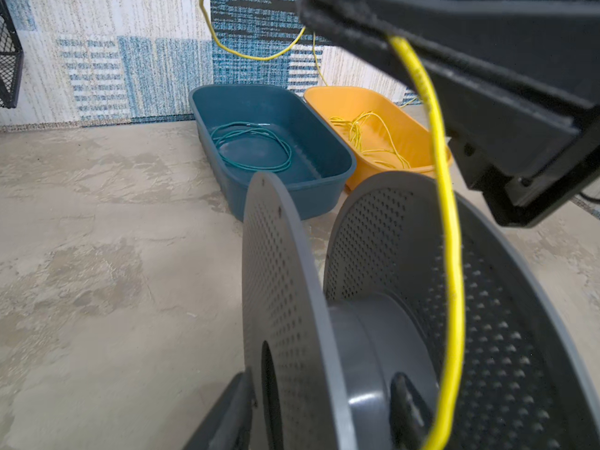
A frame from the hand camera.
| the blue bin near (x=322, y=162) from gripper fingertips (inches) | 14.7 |
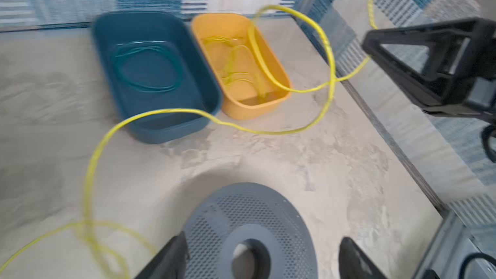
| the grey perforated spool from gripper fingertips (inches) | 9.0 |
